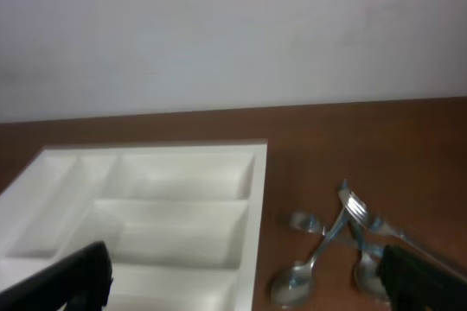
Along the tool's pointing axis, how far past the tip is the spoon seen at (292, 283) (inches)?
The spoon seen at (292, 283) is 6.3 in ahead.

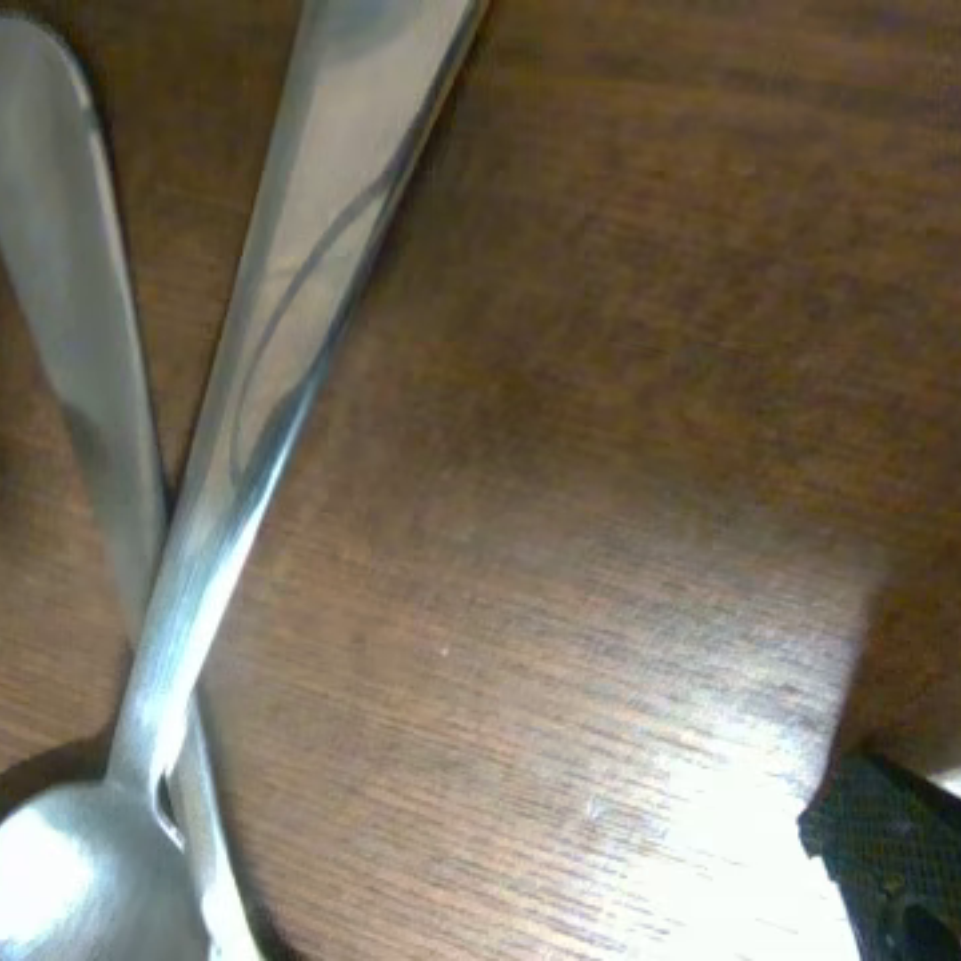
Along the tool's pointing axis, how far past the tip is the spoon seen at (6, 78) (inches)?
The spoon seen at (6, 78) is 1.3 in ahead.

